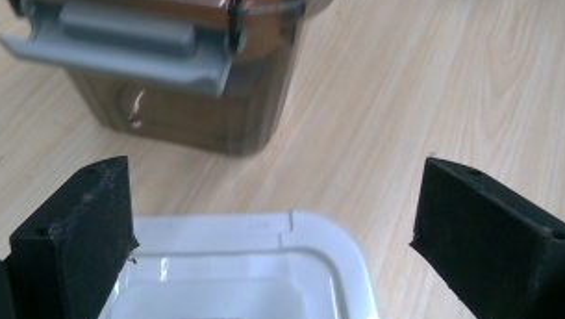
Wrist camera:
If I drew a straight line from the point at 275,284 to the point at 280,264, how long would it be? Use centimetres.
1.1 cm.
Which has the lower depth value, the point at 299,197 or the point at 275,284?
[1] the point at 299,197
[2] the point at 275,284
[2] the point at 275,284
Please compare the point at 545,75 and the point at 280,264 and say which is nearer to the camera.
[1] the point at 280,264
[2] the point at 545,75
[1] the point at 280,264
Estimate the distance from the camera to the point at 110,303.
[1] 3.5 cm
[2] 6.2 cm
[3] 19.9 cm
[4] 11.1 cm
[3] 19.9 cm
